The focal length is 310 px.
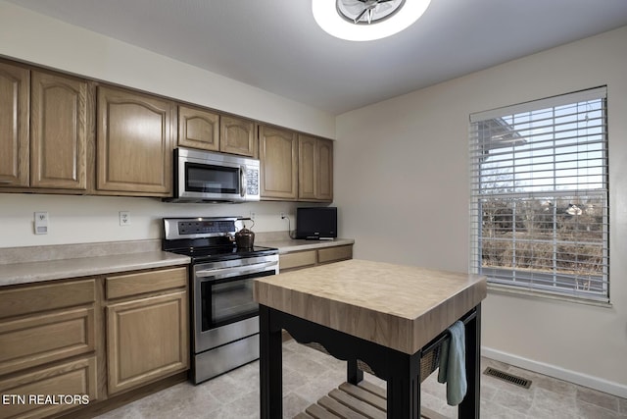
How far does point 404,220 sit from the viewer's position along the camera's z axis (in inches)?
124

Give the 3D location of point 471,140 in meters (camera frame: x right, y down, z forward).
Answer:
(1.38, -0.60, 2.72)

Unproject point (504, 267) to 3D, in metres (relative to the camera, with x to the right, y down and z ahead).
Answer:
(1.56, 0.47, 2.55)

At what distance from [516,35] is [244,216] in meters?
2.69

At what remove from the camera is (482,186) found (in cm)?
267

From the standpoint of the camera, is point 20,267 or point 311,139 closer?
point 20,267

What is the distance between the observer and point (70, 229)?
2213mm

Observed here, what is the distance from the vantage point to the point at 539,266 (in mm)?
2383

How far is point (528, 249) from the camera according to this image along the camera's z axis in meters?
2.43

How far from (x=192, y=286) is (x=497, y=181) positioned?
8.33 ft

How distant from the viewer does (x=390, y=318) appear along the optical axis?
861mm

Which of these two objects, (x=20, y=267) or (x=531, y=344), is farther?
(x=531, y=344)

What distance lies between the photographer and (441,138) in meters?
2.88

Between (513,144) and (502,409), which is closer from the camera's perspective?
(502,409)

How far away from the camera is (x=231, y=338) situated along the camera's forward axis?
7.89ft

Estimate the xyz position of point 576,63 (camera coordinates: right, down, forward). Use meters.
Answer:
(1.86, -1.03, 2.21)

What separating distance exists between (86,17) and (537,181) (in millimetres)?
3278

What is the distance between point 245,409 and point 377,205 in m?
2.23

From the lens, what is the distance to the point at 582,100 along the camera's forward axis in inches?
86.7

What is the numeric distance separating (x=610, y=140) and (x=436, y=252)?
1.45 meters

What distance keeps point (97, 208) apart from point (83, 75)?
933mm

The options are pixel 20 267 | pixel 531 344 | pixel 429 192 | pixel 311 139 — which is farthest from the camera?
pixel 311 139

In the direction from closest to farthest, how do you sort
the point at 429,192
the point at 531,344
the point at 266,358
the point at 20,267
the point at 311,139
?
the point at 266,358 < the point at 20,267 < the point at 531,344 < the point at 429,192 < the point at 311,139
